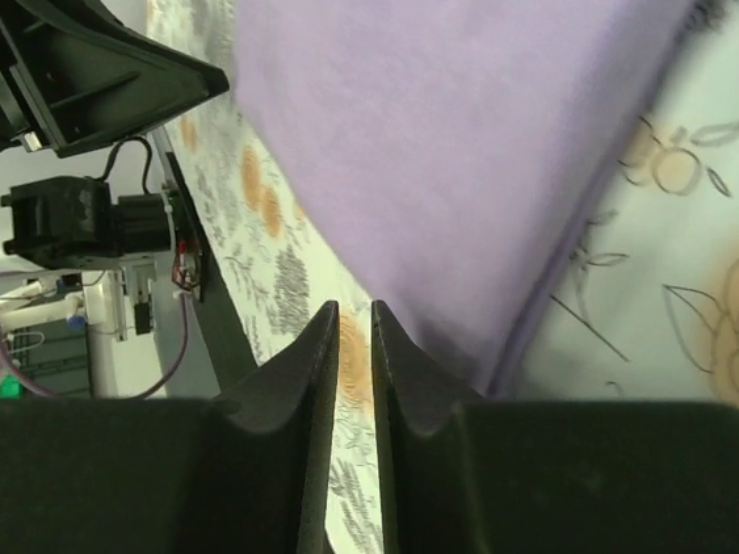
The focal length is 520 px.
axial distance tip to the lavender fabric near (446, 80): 0.038 m
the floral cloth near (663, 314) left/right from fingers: Right by 0.058 m
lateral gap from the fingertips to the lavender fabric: Right by 0.024 m
